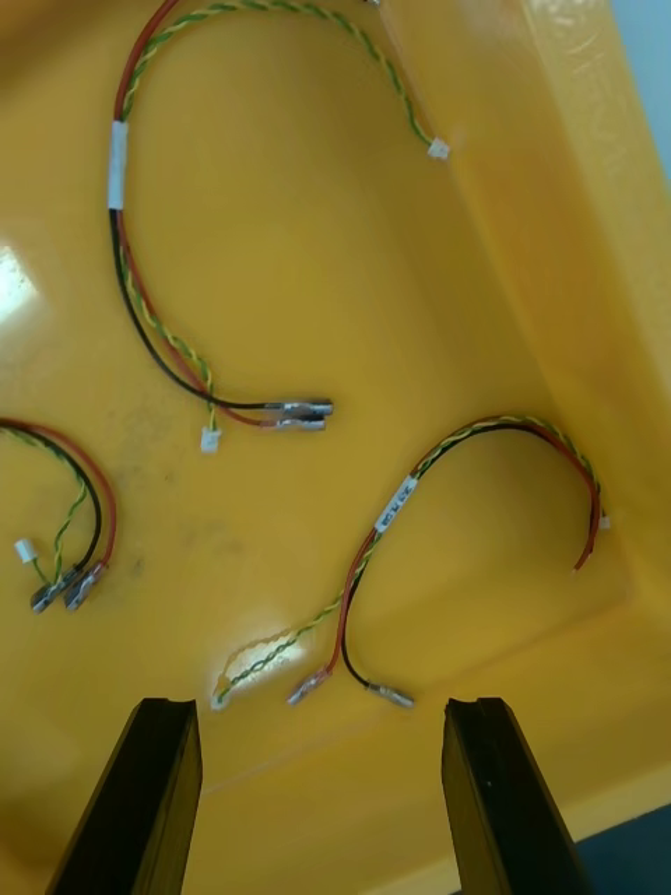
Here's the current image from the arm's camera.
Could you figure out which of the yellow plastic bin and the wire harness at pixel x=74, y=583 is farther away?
wire harness
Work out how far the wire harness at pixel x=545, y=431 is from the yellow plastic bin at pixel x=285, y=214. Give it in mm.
115
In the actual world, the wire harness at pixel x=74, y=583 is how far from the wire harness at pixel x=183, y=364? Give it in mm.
94
